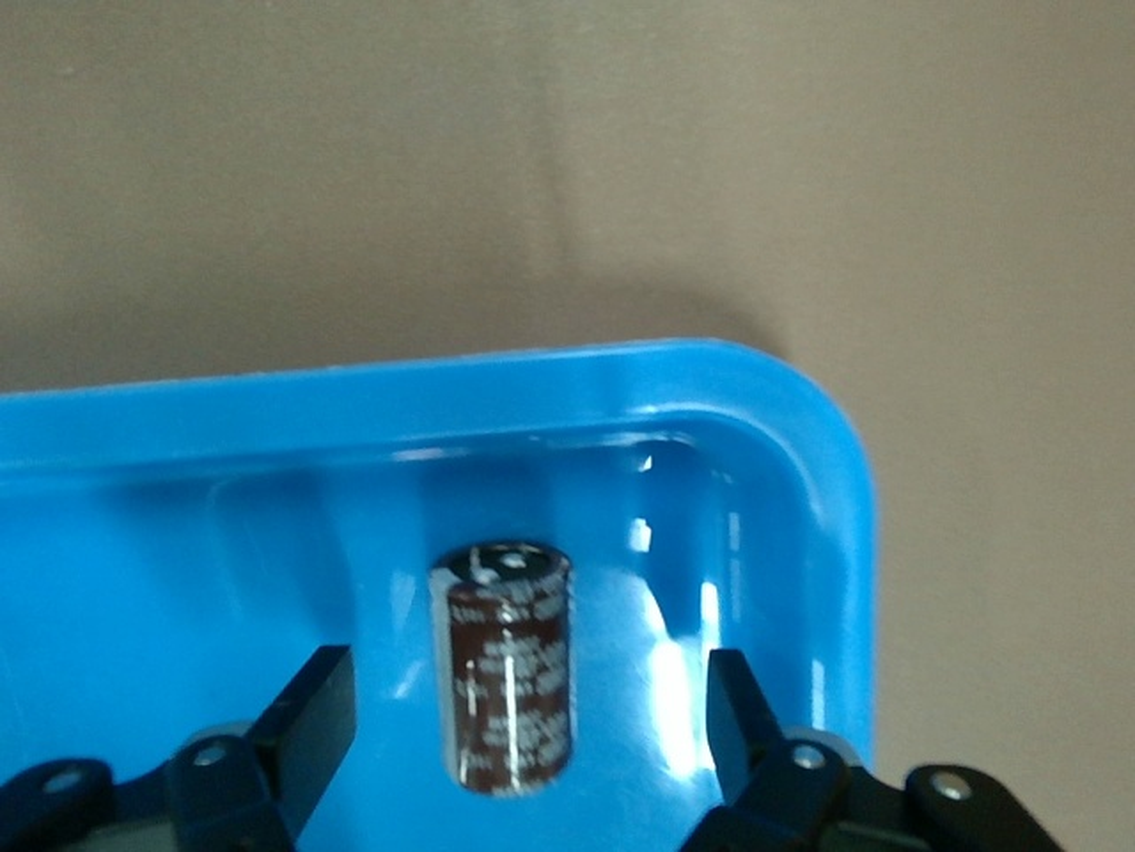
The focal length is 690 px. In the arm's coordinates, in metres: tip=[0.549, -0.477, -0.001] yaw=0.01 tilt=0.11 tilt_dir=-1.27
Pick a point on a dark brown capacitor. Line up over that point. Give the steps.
Dark brown capacitor: at (509, 666)
Spot straight below the gripper: (530, 693)
Gap right in the image ~ -0.003 m
Gap up in the image ~ 0.023 m
Image right, in the arm's axes = (cos(yaw), sin(yaw)) = (cos(0.01), sin(0.01)) = (1.000, 0.010)
Image up, in the arm's axes = (-sin(yaw), cos(yaw)) = (-0.010, 1.000)
Move = gap right * image right + gap up * image up = -0.003 * (1.000, 0.010) + 0.023 * (-0.010, 1.000) = (-0.003, 0.023) m
New position = tip + move = (0.549, -0.477) + (-0.003, 0.023) = (0.546, -0.454) m
Length of the move = sqrt((-0.003)**2 + 0.023**2) = 0.023 m
Lined up before moving (within 0.02 m)? 0.023 >= 0.02, so no
